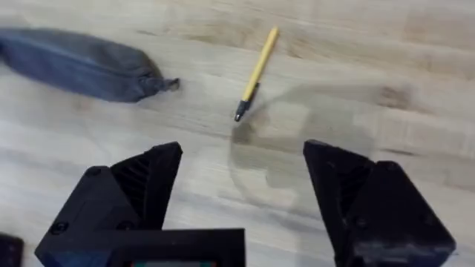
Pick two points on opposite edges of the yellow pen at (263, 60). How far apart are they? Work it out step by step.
True span ≈ 14.3 cm
Edges: (238, 121), (277, 27)
Span in the image = sqrt((277 - 238)^2 + (121 - 27)^2) = 102 px
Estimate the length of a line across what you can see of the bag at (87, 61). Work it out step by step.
True span ≈ 8.3 cm
Edges: (79, 93), (94, 36)
Span in the image = sqrt((94 - 79)^2 + (93 - 36)^2) = 59 px
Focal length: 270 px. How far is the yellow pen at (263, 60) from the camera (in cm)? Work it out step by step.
Distance = focal length * true span / span in the image = 270 * 14.3 / 102 = 37.9 cm
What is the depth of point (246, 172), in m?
0.407
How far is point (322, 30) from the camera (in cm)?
37.8
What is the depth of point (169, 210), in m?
0.425
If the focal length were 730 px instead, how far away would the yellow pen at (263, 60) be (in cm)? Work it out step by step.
Distance = focal length * true span / span in the image = 730 * 14.3 / 102 = 102.3 cm
